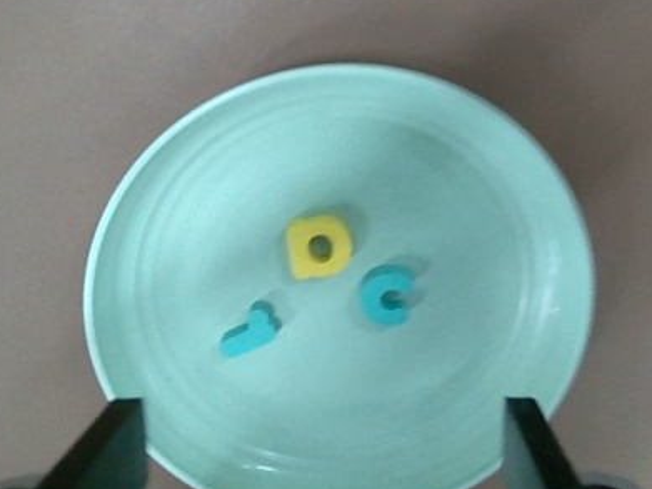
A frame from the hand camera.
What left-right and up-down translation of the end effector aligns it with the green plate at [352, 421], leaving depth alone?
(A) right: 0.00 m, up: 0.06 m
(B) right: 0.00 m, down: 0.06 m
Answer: B
